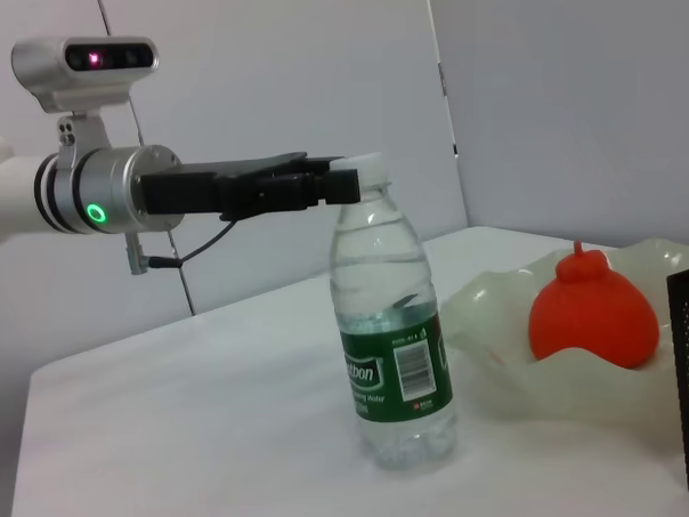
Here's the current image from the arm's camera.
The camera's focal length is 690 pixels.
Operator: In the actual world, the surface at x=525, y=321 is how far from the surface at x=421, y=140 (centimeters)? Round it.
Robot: Somewhere around 46 cm.
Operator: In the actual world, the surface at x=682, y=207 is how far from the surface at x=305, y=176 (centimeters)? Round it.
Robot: Somewhere around 43 cm.
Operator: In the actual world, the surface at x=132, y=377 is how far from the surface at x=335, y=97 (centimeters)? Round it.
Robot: Somewhere around 43 cm.
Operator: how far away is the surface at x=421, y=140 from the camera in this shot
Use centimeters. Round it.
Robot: Estimated at 94 cm.
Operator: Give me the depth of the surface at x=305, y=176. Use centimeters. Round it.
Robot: Around 38 cm.
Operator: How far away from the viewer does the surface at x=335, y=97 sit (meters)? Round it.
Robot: Around 0.88 m.
